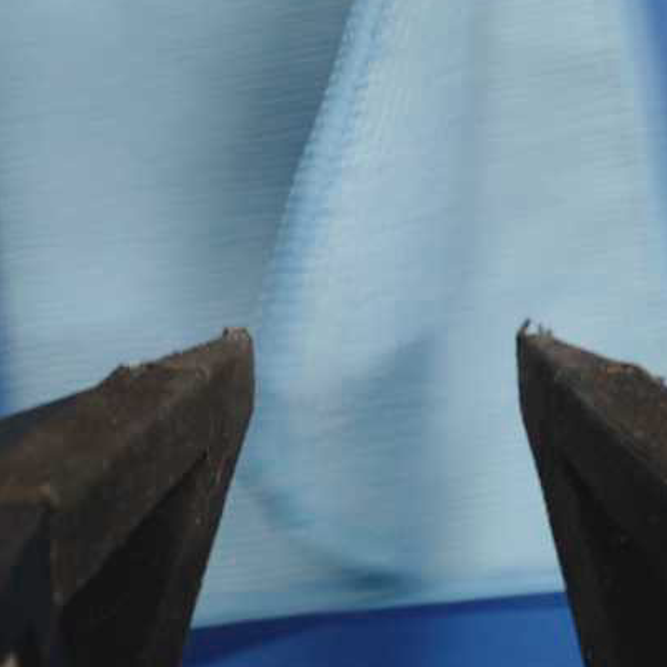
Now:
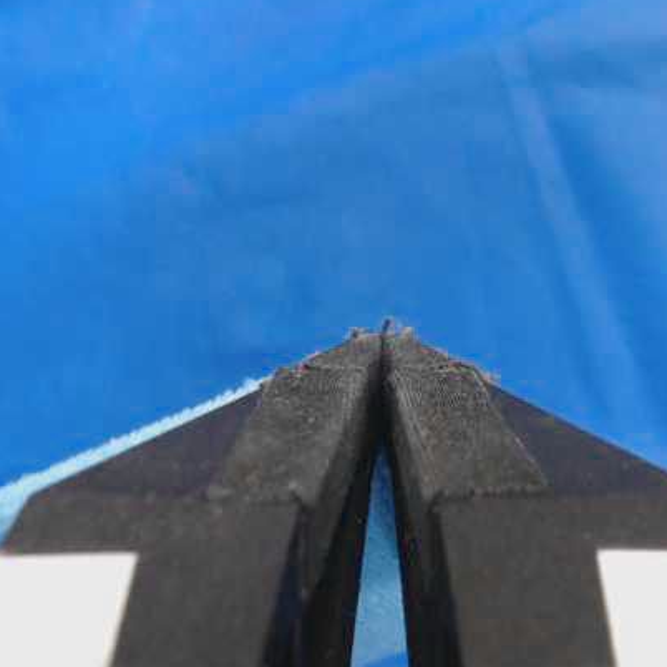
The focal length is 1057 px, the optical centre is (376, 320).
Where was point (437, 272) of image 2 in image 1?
out of view
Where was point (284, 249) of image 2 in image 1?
out of view
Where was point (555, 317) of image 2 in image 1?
out of view
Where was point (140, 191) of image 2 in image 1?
out of view
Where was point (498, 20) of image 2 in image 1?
out of view
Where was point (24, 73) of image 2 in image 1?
out of view
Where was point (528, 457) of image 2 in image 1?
on the gripper
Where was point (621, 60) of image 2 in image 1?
out of view
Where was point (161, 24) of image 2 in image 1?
out of view
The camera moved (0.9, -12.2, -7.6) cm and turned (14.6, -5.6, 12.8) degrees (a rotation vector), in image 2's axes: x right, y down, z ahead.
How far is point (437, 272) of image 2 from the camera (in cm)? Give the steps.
Match in image 1: out of view, so can't triangulate
Depth ≈ 33.9 cm
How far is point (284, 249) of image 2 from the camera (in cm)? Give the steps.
Match in image 1: out of view, so can't triangulate
Depth ≈ 36.0 cm
